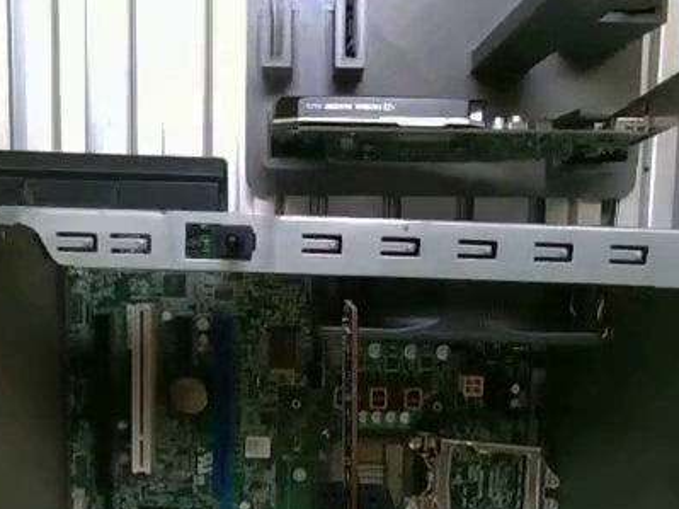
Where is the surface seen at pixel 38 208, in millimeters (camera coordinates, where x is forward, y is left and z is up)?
(185, 84, 13)

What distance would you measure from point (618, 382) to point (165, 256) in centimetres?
19.9

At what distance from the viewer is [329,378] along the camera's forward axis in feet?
1.149

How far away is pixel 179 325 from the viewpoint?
343mm

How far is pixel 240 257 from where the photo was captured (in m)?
0.190

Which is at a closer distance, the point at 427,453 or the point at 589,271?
the point at 589,271

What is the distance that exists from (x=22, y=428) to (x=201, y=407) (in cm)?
8.8

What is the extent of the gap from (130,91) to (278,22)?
0.084 meters

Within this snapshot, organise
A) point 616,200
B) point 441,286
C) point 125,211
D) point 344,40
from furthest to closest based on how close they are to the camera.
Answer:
point 616,200, point 344,40, point 441,286, point 125,211

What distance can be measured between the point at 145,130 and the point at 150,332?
106 mm

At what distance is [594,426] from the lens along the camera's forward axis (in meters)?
0.303

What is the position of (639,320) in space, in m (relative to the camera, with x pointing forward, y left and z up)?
(0.271, -0.119, -0.027)

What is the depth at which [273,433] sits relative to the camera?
0.349 metres

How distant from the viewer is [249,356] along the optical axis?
1.142ft

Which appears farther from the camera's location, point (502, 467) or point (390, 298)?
point (502, 467)

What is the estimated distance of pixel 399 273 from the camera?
0.193m

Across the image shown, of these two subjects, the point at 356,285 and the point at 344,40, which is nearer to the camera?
the point at 356,285

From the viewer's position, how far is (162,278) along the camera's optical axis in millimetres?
343

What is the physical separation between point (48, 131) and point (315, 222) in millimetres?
221

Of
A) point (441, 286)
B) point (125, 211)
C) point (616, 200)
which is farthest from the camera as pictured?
point (616, 200)

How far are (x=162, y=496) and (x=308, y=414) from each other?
90 millimetres

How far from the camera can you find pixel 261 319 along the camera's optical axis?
348 millimetres

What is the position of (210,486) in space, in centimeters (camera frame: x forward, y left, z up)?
(34.7, 6.9, -12.4)
